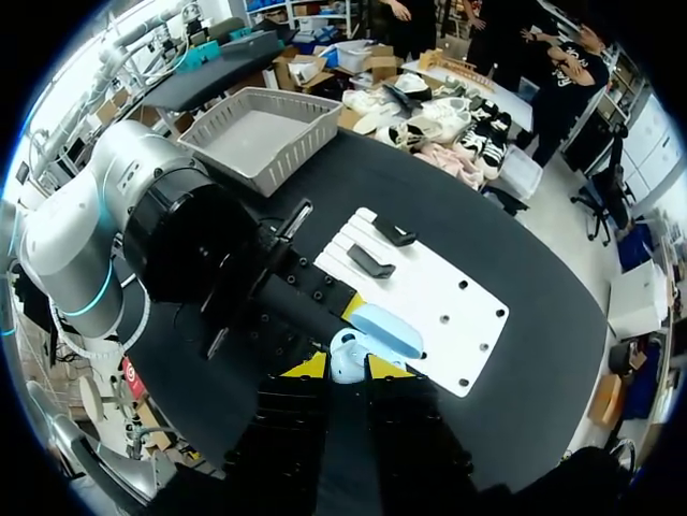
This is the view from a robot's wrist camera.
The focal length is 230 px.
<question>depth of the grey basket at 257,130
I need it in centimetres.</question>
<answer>around 45.9 centimetres</answer>
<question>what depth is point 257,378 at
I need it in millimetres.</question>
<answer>around 284 millimetres</answer>
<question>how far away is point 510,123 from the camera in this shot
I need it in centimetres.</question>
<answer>around 73.0 centimetres</answer>
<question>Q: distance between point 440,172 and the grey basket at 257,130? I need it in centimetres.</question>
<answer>around 44.6 centimetres</answer>
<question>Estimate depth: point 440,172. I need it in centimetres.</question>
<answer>around 39.3 centimetres</answer>
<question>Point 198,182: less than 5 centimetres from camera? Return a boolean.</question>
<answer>false</answer>
